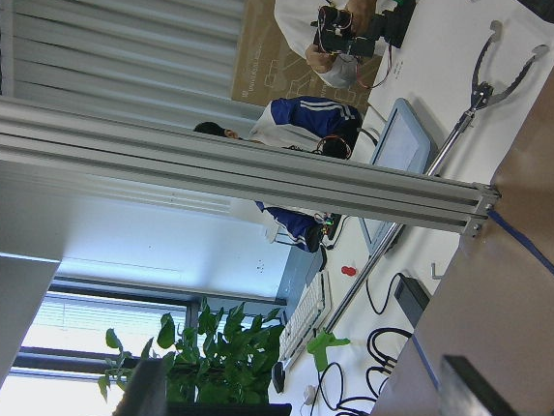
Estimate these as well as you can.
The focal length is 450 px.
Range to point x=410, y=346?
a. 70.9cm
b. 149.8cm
a
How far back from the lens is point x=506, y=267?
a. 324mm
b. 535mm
b
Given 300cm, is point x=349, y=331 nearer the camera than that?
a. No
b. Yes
b
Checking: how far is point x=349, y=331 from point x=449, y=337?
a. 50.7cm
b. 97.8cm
a
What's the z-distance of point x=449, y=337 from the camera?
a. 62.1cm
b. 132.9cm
a
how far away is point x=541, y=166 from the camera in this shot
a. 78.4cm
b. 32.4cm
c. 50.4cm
c
